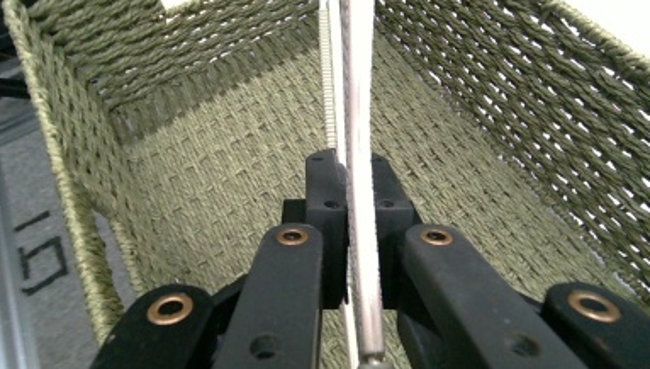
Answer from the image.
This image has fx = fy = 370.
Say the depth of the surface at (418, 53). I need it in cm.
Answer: 30.8
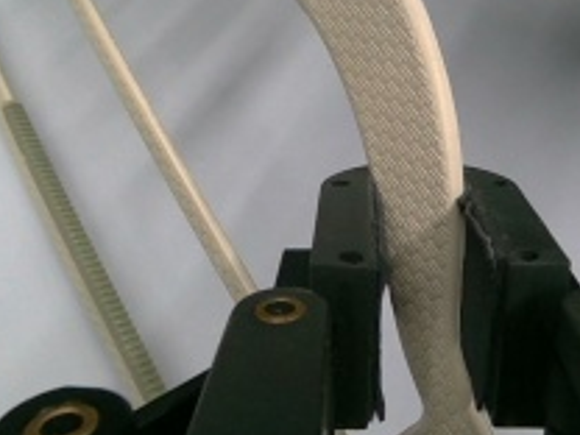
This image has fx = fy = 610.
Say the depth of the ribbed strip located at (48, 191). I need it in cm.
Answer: 19.9
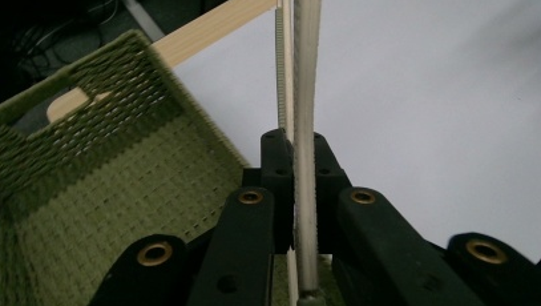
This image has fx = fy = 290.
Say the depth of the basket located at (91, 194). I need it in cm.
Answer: 36.2
